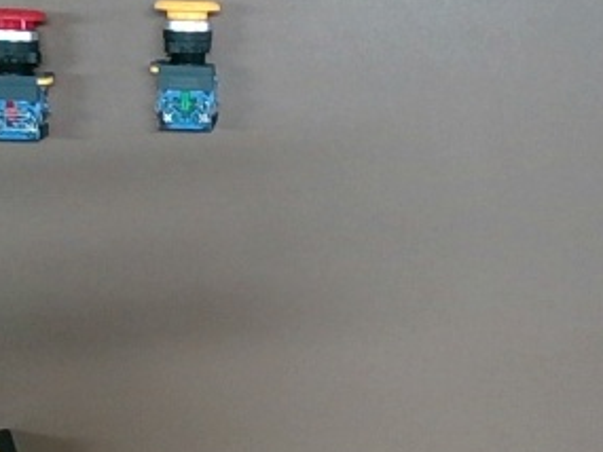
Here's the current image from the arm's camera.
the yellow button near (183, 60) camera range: 50.0 cm
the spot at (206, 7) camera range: 48.9 cm
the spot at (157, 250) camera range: 54.7 cm
